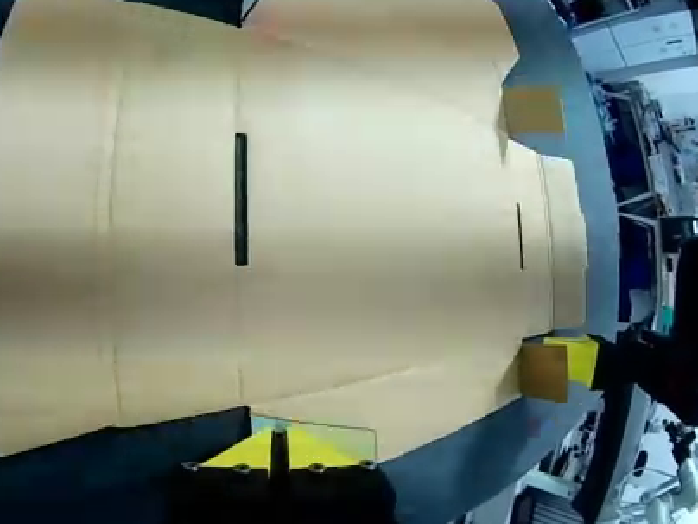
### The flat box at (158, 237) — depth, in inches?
~3.7 in.

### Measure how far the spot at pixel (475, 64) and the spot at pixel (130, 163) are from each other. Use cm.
~22.6 cm.

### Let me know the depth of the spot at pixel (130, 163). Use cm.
~8.9 cm.

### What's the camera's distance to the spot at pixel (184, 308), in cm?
~9.8 cm.

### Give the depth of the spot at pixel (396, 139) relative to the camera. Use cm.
~15.7 cm.

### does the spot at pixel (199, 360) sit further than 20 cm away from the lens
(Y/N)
N.

